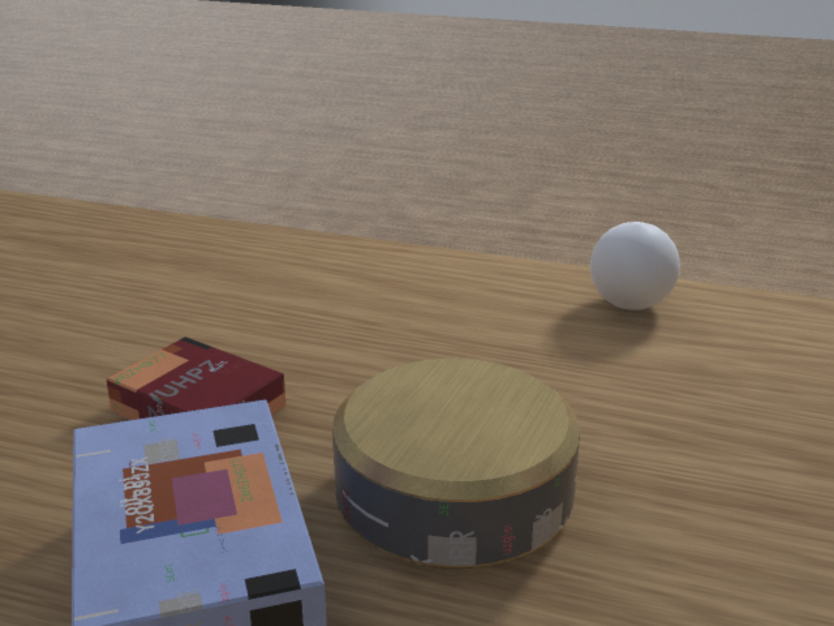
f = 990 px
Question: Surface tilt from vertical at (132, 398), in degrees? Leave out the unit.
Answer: 1

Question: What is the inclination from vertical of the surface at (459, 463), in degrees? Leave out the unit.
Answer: 90

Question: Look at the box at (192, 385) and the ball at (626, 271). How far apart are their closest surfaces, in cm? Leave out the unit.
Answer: 16.4

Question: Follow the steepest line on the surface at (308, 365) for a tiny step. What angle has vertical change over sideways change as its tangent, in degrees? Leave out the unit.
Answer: 0

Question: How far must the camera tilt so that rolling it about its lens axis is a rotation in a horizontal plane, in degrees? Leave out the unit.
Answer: 63

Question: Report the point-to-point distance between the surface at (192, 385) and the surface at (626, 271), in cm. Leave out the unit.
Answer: 20.6

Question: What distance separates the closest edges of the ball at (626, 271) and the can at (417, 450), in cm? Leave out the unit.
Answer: 11.5

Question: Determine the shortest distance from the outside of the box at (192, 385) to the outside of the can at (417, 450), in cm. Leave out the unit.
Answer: 4.7

